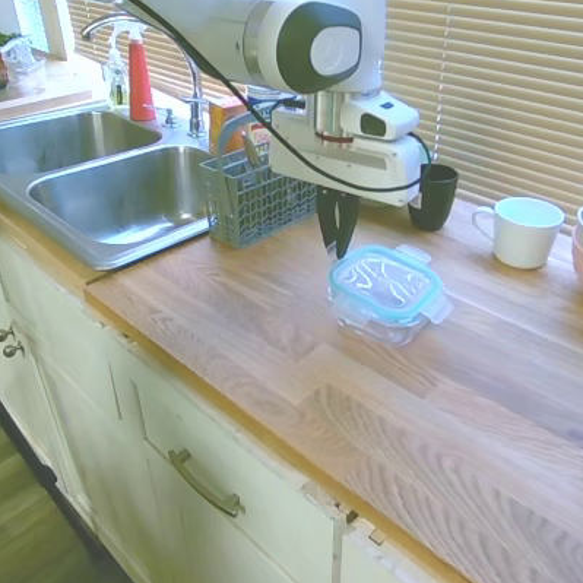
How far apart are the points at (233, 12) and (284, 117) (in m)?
0.166
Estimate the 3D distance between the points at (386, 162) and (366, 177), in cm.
3.3
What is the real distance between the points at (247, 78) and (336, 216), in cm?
21.7
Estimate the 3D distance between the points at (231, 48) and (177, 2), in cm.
6.5
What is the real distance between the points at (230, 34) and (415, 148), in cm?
23.2
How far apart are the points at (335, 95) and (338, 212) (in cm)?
15.7
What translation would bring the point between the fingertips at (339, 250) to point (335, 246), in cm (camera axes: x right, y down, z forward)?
-0.6, -0.6, -1.3
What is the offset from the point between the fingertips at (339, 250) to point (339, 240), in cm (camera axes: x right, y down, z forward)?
-0.1, -1.3, -2.1
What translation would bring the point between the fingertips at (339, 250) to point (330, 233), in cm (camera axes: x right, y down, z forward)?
-1.2, -2.3, -1.7
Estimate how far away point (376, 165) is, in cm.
65.0
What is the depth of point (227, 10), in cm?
56.4
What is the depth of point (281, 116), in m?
0.721
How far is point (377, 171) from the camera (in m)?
0.652
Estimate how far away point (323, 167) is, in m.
0.695
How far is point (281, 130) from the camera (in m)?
0.711
